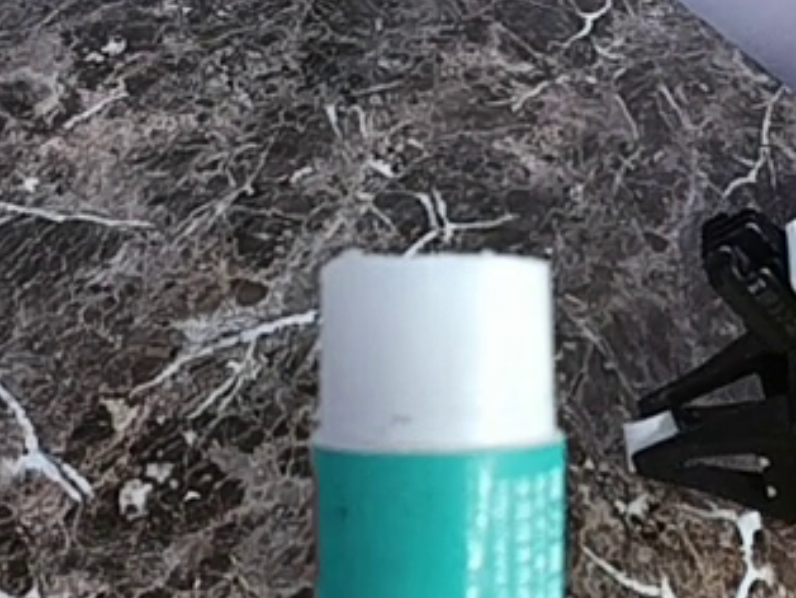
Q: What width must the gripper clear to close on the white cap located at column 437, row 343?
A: 0.8 inches
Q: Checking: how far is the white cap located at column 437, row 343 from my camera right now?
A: 2.9 inches
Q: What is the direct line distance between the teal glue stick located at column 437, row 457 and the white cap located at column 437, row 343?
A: 0.4 inches
